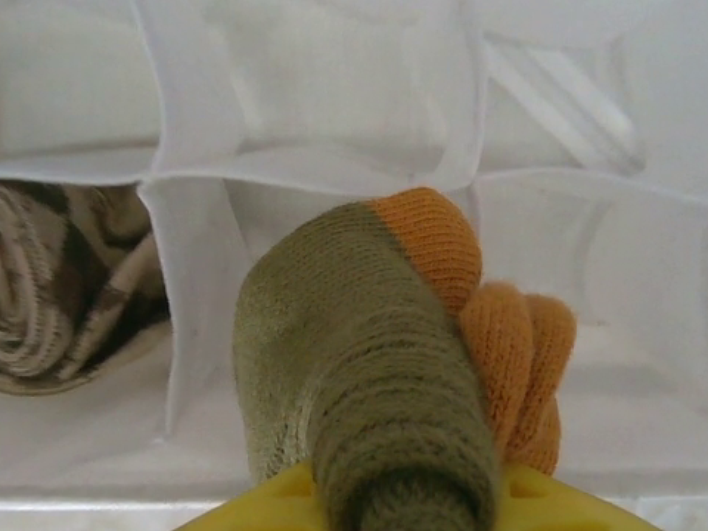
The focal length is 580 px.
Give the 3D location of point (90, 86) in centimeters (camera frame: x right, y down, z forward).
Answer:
(-9.8, -6.7, 22.0)

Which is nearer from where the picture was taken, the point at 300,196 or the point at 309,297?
the point at 309,297

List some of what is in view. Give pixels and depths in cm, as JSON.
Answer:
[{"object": "brown sock", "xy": [22, 283], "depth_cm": 14.3}, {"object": "rolled green sock", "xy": [362, 357], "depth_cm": 9.0}]

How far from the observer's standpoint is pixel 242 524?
0.070m

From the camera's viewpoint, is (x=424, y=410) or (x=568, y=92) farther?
(x=568, y=92)

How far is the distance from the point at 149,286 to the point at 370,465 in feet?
0.364

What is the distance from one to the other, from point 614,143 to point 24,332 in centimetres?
21.1

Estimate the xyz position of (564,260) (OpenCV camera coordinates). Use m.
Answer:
(0.086, -0.002, 0.235)

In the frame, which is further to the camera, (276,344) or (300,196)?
(300,196)

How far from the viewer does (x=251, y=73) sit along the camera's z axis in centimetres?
22.3

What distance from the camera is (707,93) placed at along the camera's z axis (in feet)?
0.495

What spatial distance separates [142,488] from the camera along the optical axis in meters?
0.135

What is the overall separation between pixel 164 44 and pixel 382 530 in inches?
4.80

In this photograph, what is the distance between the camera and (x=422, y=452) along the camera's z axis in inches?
2.93

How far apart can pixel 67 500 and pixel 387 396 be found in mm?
93

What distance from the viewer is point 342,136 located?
0.748 feet

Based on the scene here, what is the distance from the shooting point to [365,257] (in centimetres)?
11.1

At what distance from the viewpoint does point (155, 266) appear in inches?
6.45
